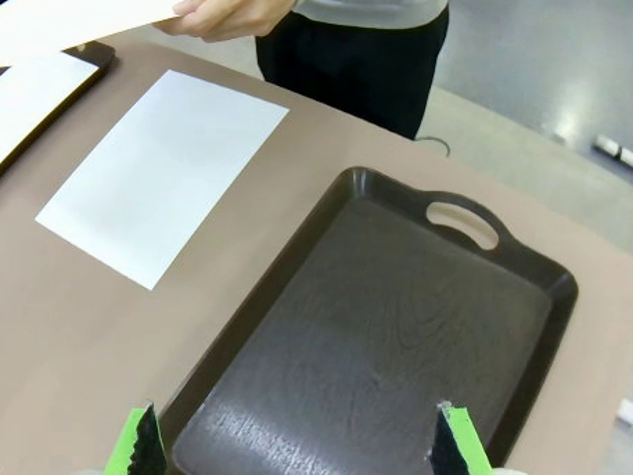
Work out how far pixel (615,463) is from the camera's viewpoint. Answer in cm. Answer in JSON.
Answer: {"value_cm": 120.8}
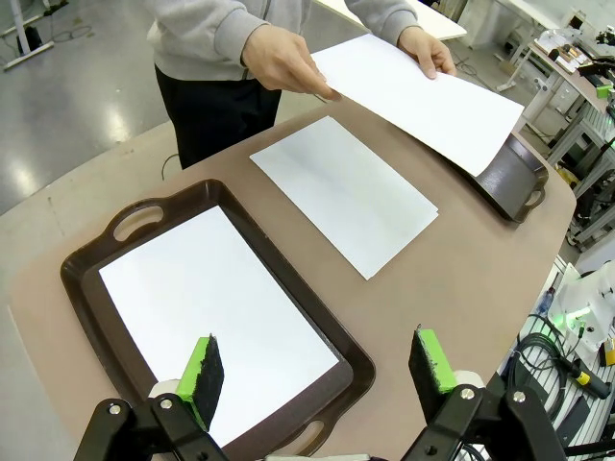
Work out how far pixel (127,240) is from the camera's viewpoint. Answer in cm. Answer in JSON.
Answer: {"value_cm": 47.3}
